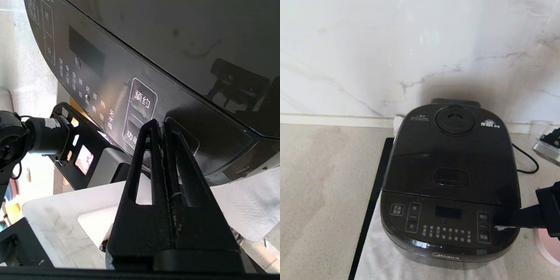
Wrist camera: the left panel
Report the point-to-point distance between the rice cooker at (199, 58) and the button panel at (140, 117). Don't use digits.
Answer: Five centimetres.
Ranking the rice cooker at (199, 58) and the button panel at (140, 117) by distance from the camera, which comes out farther?
Answer: The button panel.
How distant is the surface at (29, 247) from the surface at (149, 98)? Don't use digits.
Answer: Twenty centimetres.
